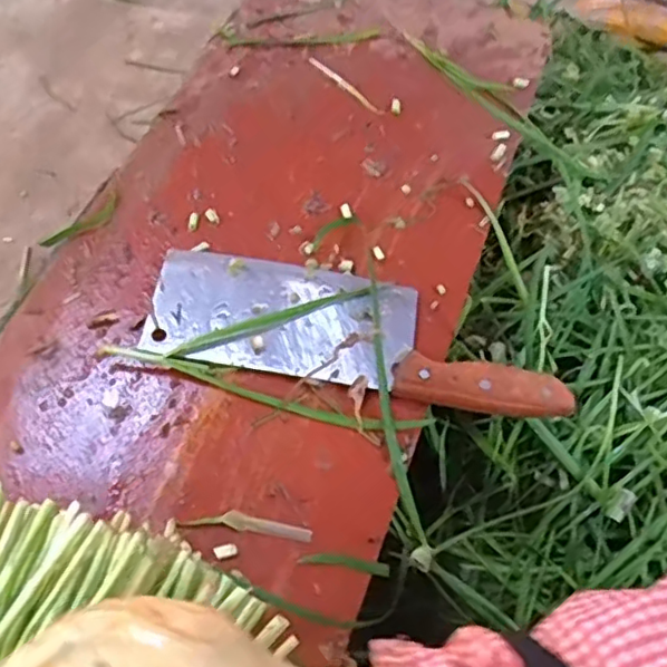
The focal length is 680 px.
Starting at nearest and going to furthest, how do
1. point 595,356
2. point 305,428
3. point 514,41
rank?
point 305,428 → point 595,356 → point 514,41

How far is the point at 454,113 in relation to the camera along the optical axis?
0.56 meters

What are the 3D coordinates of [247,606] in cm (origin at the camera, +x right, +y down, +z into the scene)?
(-4.0, 12.8, 31.8)

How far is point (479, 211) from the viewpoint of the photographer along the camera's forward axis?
51.4 cm

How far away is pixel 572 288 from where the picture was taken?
595mm

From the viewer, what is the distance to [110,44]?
43.80 inches

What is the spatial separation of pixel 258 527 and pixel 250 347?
11.3 centimetres

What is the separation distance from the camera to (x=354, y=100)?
1.816 feet

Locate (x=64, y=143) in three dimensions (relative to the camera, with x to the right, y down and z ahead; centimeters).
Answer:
(-39.7, -28.0, 100.0)

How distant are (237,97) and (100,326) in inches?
9.08

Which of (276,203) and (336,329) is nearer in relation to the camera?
(336,329)

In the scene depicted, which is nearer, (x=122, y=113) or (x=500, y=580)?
(x=500, y=580)

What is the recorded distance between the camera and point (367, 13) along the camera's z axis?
0.61 meters

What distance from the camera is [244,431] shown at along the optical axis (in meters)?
0.42

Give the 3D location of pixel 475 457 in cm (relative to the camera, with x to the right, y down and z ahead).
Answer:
(11.5, 10.0, 54.8)

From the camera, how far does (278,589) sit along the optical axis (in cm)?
37.8

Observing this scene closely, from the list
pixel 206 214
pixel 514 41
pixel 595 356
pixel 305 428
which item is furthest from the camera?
pixel 514 41

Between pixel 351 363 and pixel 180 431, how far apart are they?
11.5 centimetres

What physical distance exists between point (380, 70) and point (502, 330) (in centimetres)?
24.4

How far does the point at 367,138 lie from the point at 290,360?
0.20 meters

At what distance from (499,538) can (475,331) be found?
0.19 m

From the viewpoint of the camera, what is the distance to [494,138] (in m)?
0.56

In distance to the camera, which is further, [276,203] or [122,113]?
[122,113]
